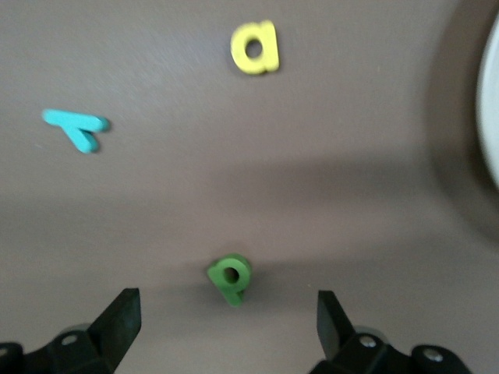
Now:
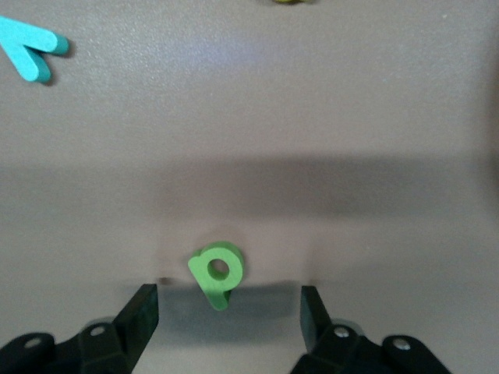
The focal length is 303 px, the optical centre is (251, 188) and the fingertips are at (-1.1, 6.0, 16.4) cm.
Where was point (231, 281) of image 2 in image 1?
[241, 284]
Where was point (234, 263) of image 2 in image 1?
[242, 270]
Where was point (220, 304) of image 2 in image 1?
[235, 302]
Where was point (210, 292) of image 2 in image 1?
[226, 293]
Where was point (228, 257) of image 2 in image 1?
[237, 265]
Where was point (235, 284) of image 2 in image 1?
[245, 286]
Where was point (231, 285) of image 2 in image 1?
[242, 287]
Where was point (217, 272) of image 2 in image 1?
[230, 276]
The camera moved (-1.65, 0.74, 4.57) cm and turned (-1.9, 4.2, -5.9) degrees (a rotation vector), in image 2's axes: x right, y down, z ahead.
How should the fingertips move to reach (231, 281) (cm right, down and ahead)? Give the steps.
Same point in image 1: (241, 284)
Lens distortion: small
Without the rotation = (241, 284) rotated by (1.9, -4.2, 5.9) degrees = (210, 271)
Parallax in x = 210 - 231 = -21 px
Pixels from centre = 210 - 251 = -41 px
Depth = (focal length * move right - pixels from centre * move ahead) / parallax = (303 * (-1.65) - (-41) * 4.57) / (-21) = (-499.95 - (-187.37)) / (-21) = -312.58 / (-21) = 14.9 cm
Right of the camera = (x - centre x) * depth / focal length = (231 - 251) * 14.9 / 303 = -1.0 cm
Down from the camera = (y - centre y) * depth / focal length = (281 - 188) * 14.9 / 303 = 4.6 cm
From the fingertips = (right, down, depth) - fingertips = (-1.0, 4.6, 14.9) - (-1.1, 6.0, 16.4) = (0.1, -1.4, -1.5) cm
Between the fingers? maybe
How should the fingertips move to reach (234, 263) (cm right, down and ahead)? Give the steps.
Same point in image 1: (242, 270)
Lens distortion: small
Without the rotation = (242, 270) rotated by (1.9, -4.2, 5.9) degrees = (212, 257)
Parallax in x = 212 - 234 = -22 px
Pixels from centre = 212 - 251 = -39 px
Depth = (focal length * move right - pixels from centre * move ahead) / parallax = (303 * (-1.65) - (-39) * 4.57) / (-22) = (-499.95 - (-178.23)) / (-22) = -321.72 / (-22) = 14.6 cm
Right of the camera = (x - centre x) * depth / focal length = (234 - 251) * 14.6 / 303 = -0.8 cm
Down from the camera = (y - centre y) * depth / focal length = (263 - 188) * 14.6 / 303 = 3.6 cm
From the fingertips = (right, down, depth) - fingertips = (-0.8, 3.6, 14.6) - (-1.1, 6.0, 16.4) = (0.3, -2.4, -1.8) cm
Between the fingers? no
